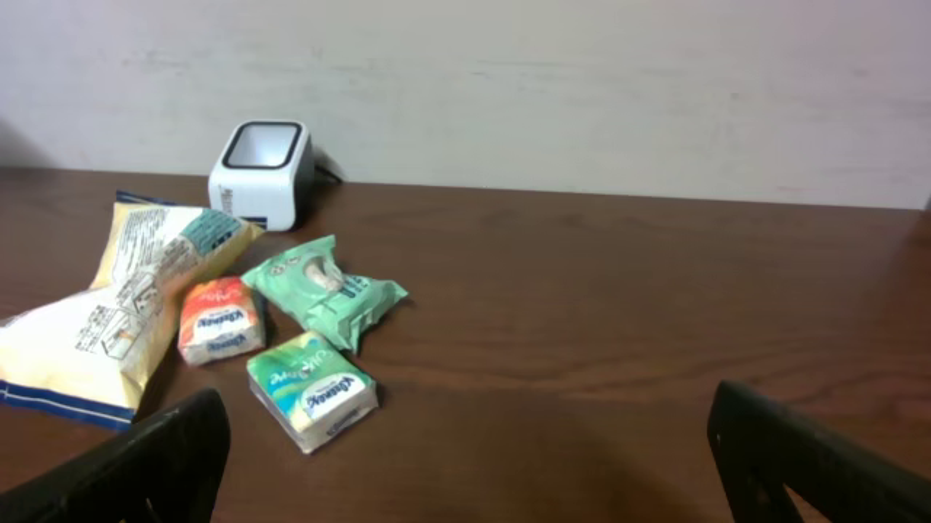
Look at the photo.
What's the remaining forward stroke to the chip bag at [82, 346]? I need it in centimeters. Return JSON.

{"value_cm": 16.2}

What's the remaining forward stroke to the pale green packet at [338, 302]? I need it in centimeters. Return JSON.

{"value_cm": 22.2}

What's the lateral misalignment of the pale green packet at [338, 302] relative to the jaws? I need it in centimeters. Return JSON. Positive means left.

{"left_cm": 8.9}

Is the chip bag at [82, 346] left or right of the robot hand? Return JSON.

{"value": "left"}

